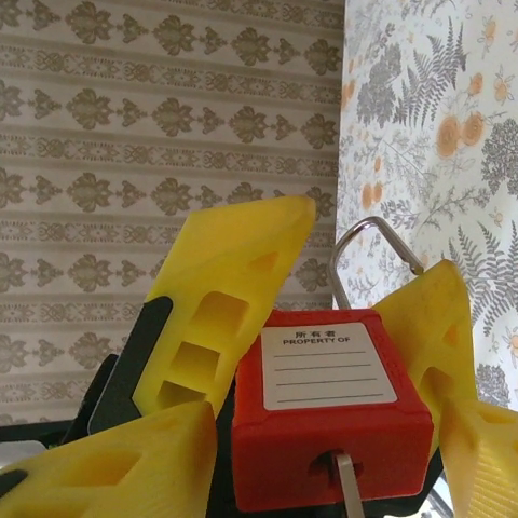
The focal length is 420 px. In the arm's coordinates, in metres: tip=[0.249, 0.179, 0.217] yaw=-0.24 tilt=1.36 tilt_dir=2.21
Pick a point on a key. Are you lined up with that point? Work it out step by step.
Key: at (349, 489)
Where the gripper would land if lowered vertically: right of the image
Error right in the image ≈ 0.015 m (as if seen from straight overhead; perspective puts the point's pixel left of the landing spot)
Error up in the image ≈ -0.011 m
Image right, in the arm's axes = (cos(yaw), sin(yaw)) = (cos(-0.24), sin(-0.24)) = (0.971, -0.238)
Image up, in the arm's axes = (-sin(yaw), cos(yaw)) = (0.238, 0.971)
Move = error right × image right + error up × image up = 0.015 × (0.971, -0.238) + (-0.011) × (0.238, 0.971) = (0.012, -0.014) m
Goal = tip + move = (0.249, 0.179) + (0.012, -0.014) = (0.261, 0.165) m
Length of the move = √(0.012² + (-0.014)²) = 0.018 m
Lined up (within 0.02 m)? 0.018 < 0.02, so yes
